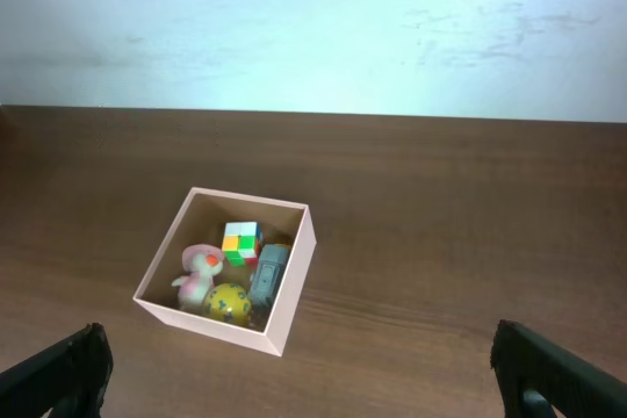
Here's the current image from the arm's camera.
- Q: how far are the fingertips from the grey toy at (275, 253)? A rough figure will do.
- 43 cm from the fingertips.
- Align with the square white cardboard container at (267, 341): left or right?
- For the square white cardboard container at (267, 341), it's left.
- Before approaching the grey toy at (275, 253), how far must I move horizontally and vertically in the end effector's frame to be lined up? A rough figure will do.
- The sideways and vertical offset from the gripper's axis to the grey toy at (275, 253) is 2 cm left and 20 cm down.
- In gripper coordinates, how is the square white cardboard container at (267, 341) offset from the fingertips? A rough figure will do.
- The TCP reaches the square white cardboard container at (267, 341) after a tool-frame translation of 3 cm left, 26 cm down and 27 cm forward.
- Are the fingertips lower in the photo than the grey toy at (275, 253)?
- Yes.
